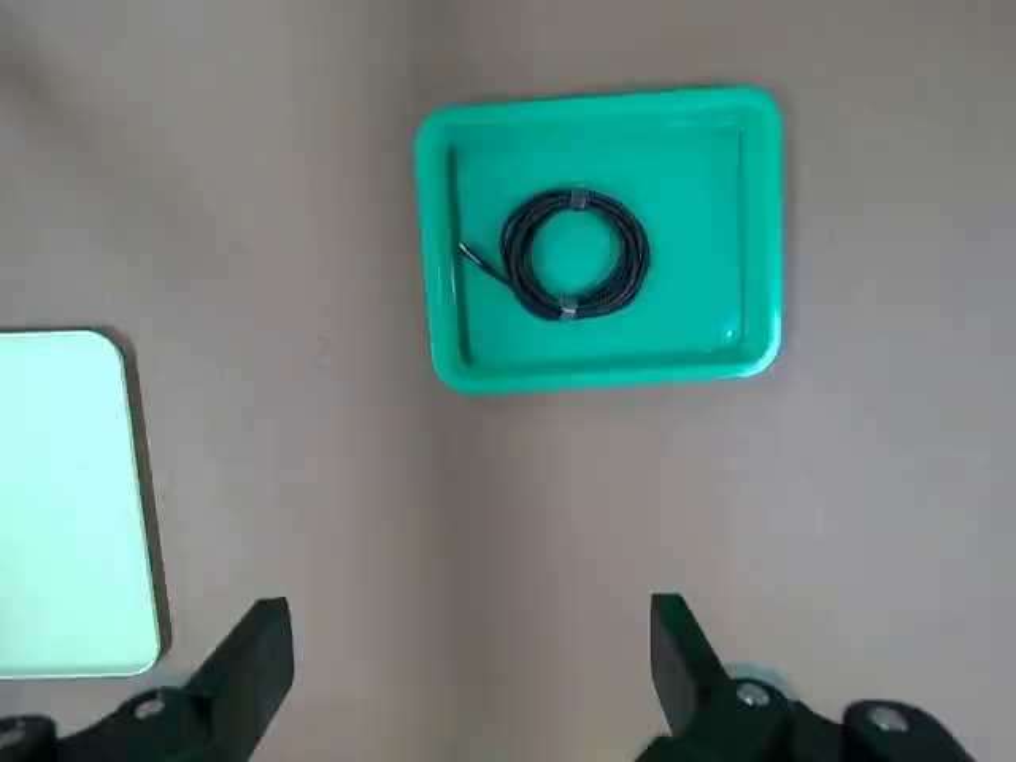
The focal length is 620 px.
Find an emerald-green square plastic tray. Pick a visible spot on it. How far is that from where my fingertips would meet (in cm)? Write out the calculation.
Where the fingertips would meet: pixel (476, 599), depth ≈ 15.6 cm
Emerald-green square plastic tray: pixel (689, 157), depth ≈ 58.5 cm
Forward = object depth - fingertip depth = 58.5 - 15.6 = 42.9 cm
Right of the fingertips ≈ 18.0 cm
Down from the fingertips ≈ -27.1 cm
Distance = √(forward² + right² + down²) = √(42.9² + 18.0² + (-27.1)²) = 53.8 cm
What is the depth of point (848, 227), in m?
0.59
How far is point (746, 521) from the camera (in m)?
0.64
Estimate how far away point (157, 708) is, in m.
0.10
